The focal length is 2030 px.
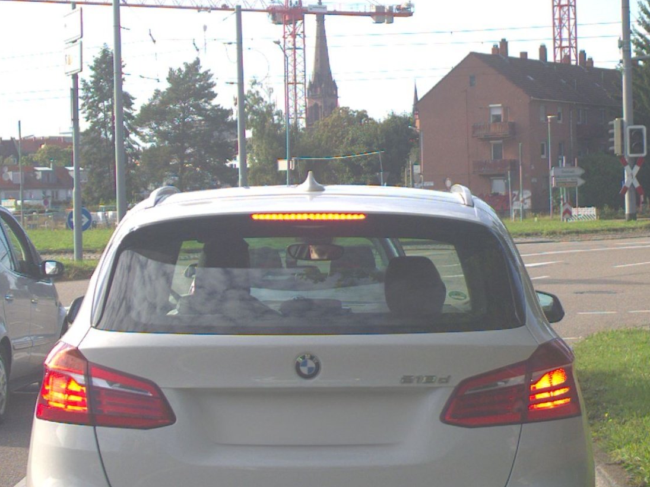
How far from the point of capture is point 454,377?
5.84 m

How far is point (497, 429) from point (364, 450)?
40cm

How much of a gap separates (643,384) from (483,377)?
8.73m

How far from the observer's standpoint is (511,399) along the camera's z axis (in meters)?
5.88

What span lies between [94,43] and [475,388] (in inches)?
1282

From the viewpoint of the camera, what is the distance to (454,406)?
19.2ft

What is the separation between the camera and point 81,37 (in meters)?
39.0

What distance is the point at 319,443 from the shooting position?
5.87m

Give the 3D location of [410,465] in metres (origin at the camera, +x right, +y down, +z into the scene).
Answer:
(0.25, 0.64, 5.86)

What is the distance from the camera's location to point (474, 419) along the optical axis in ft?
19.3

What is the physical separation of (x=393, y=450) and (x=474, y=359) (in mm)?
349

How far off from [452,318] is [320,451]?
0.54 metres

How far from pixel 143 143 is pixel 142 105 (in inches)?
51.8

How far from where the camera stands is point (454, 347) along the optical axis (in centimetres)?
582

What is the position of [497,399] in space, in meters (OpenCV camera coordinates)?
(0.50, 0.45, 5.87)

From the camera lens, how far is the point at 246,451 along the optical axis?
5.86 meters

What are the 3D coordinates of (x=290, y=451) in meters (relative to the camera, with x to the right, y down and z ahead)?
(-0.10, 0.60, 5.88)

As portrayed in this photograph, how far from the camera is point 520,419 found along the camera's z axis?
589cm
